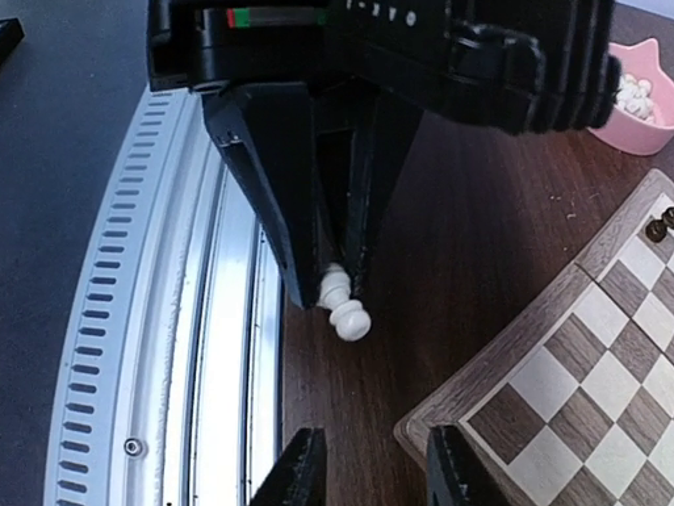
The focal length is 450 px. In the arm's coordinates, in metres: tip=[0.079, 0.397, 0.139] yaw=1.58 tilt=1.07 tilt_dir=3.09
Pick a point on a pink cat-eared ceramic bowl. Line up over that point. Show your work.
Pink cat-eared ceramic bowl: pixel (631, 134)
Spot straight below the gripper: (349, 477)
Error right in the picture ≈ 0.235 m
Error up in the picture ≈ 0.242 m
Picture right, in the arm's axes = (cos(yaw), sin(yaw)) = (cos(1.58), sin(1.58)) = (-0.009, 1.000)
Picture up, in the arm's axes = (-sin(yaw), cos(yaw)) = (-1.000, -0.009)
Move = error right × picture right + error up × picture up = 0.235 × (-0.009, 1.000) + 0.242 × (-1.000, -0.009) = (-0.244, 0.233) m
New position = tip + move = (0.079, 0.397) + (-0.244, 0.233) = (-0.165, 0.630) m
Distance to move = √((-0.244)² + 0.233²) = 0.337 m
Lined up to begin with (within 0.02 m)? 0.337 ≥ 0.02, so no
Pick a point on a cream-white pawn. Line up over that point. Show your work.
Cream-white pawn: pixel (351, 321)
Spot straight below the gripper: (349, 477)
Error right in the picture ≈ -0.005 m
Error up in the picture ≈ 0.044 m
Picture right, in the arm's axes = (cos(yaw), sin(yaw)) = (cos(1.58), sin(1.58)) = (-0.009, 1.000)
Picture up, in the arm's axes = (-sin(yaw), cos(yaw)) = (-1.000, -0.009)
Move = error right × picture right + error up × picture up = -0.005 × (-0.009, 1.000) + 0.044 × (-1.000, -0.009) = (-0.044, -0.005) m
New position = tip + move = (0.079, 0.397) + (-0.044, -0.005) = (0.035, 0.392) m
Distance to move = √((-0.044)² + (-0.005)²) = 0.044 m
Lined up to begin with (within 0.02 m)? 0.044 ≥ 0.02, so no
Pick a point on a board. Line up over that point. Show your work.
Board: pixel (619, 409)
Spot straight below the gripper: (349, 477)
Error right in the picture ≈ 0.144 m
Error up in the picture ≈ 0.022 m
Picture right, in the arm's axes = (cos(yaw), sin(yaw)) = (cos(1.58), sin(1.58)) = (-0.009, 1.000)
Picture up, in the arm's axes = (-sin(yaw), cos(yaw)) = (-1.000, -0.009)
Move = error right × picture right + error up × picture up = 0.144 × (-0.009, 1.000) + 0.022 × (-1.000, -0.009) = (-0.023, 0.144) m
New position = tip + move = (0.079, 0.397) + (-0.023, 0.144) = (0.056, 0.541) m
Distance to move = √((-0.023)² + 0.144²) = 0.146 m
Lined up to begin with (within 0.02 m)? 0.146 ≥ 0.02, so no
